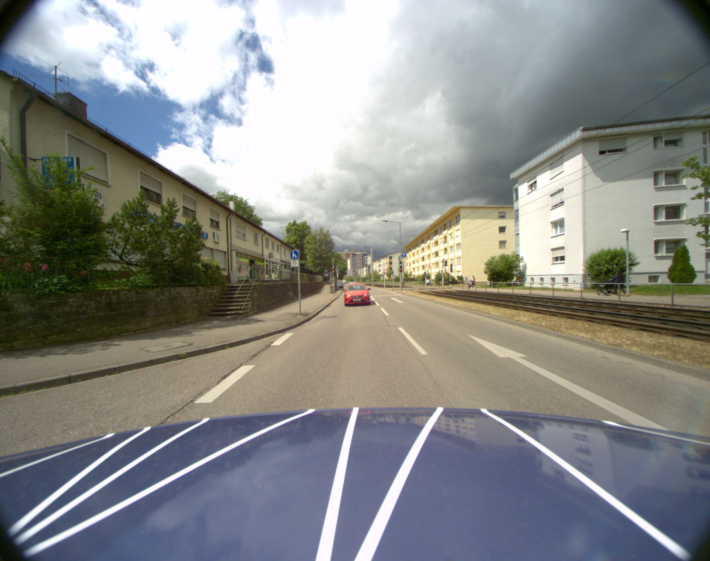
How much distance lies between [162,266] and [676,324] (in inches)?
692

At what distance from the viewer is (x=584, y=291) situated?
1882 centimetres

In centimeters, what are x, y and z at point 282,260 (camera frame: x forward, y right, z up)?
(3842, -1146, 358)

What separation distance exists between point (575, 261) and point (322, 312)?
21639mm

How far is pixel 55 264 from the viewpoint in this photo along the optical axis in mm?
6368

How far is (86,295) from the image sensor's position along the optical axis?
6.41 meters

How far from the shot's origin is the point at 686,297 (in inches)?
530

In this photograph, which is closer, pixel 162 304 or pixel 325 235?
pixel 162 304

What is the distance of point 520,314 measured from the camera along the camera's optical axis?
1109cm

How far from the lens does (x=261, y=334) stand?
7790 millimetres

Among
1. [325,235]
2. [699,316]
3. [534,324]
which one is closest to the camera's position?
[534,324]

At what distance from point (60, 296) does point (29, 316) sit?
2.07ft

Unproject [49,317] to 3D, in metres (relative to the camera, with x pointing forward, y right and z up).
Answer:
(5.76, -7.09, -0.80)

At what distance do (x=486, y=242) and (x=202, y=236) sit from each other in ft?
155

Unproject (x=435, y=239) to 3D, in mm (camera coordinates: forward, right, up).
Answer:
(61235, 19560, 10664)

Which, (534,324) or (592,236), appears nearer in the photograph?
(534,324)

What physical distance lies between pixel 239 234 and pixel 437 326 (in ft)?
73.0

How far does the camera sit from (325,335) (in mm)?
8037

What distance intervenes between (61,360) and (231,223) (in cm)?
1836

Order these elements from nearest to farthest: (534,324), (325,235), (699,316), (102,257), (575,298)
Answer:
1. (102,257)
2. (534,324)
3. (699,316)
4. (575,298)
5. (325,235)

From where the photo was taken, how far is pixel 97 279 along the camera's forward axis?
682cm

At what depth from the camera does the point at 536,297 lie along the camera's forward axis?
1822cm

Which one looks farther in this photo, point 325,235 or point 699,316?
point 325,235
